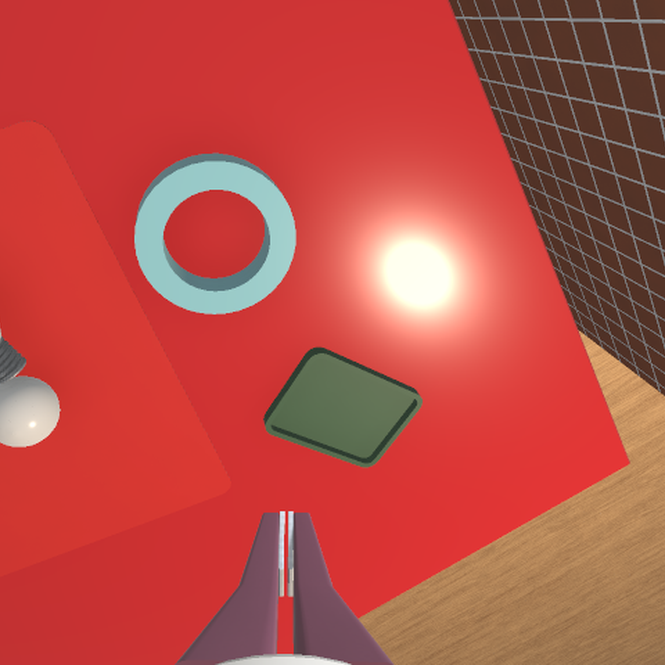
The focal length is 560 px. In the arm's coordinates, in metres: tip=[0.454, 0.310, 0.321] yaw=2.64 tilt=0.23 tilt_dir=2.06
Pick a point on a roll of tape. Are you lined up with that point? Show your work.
Roll of tape: pixel (236, 284)
Going straight down, the gripper lands at: (211, 212)
Error right in the picture ≈ 0.014 m
Error up in the picture ≈ -0.050 m
Picture right, in the arm's axes = (cos(yaw), sin(yaw)) = (cos(2.64), sin(2.64)) = (-0.877, 0.481)
Picture up, in the arm's axes = (-sin(yaw), cos(yaw)) = (-0.481, -0.877)
Move = error right · picture right + error up · picture up = 0.014 · (-0.877, 0.481) + (-0.050) · (-0.481, -0.877) = (0.012, 0.051) m
Goal = tip + move = (0.454, 0.310) + (0.012, 0.051) = (0.466, 0.361) m
Length of the move = √(0.012² + 0.051²) = 0.052 m
Lined up (within 0.02 m)? 0.052 ≥ 0.02, so no
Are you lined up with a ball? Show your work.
Ball: pixel (21, 412)
Going straight down, the gripper lands at: (211, 212)
Error right in the picture ≈ -0.148 m
Error up in the picture ≈ -0.125 m
Picture right, in the arm's axes = (cos(yaw), sin(yaw)) = (cos(2.64), sin(2.64)) = (-0.877, 0.481)
Picture up, in the arm's axes = (-sin(yaw), cos(yaw)) = (-0.481, -0.877)
Move = error right · picture right + error up · picture up = -0.148 · (-0.877, 0.481) + (-0.125) · (-0.481, -0.877) = (0.190, 0.038) m
Goal = tip + move = (0.454, 0.310) + (0.190, 0.038) = (0.644, 0.348) m
Length of the move = √(0.190² + 0.038²) = 0.194 m
Lined up (within 0.02 m)? 0.194 ≥ 0.02, so no
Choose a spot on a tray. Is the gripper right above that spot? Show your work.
Tray: pixel (341, 408)
Going straight down, the gripper lands at: (211, 212)
Error right in the picture ≈ 0.108 m
Error up in the picture ≈ -0.191 m
Picture right, in the arm's axes = (cos(yaw), sin(yaw)) = (cos(2.64), sin(2.64)) = (-0.877, 0.481)
Picture up, in the arm's axes = (-sin(yaw), cos(yaw)) = (-0.481, -0.877)
Move = error right · picture right + error up · picture up = 0.108 · (-0.877, 0.481) + (-0.191) · (-0.481, -0.877) = (-0.003, 0.219) m
Goal = tip + move = (0.454, 0.310) + (-0.003, 0.219) = (0.451, 0.529) m
Length of the move = √((-0.003)² + 0.219²) = 0.219 m
Lined up (within 0.02 m)? 0.219 ≥ 0.02, so no
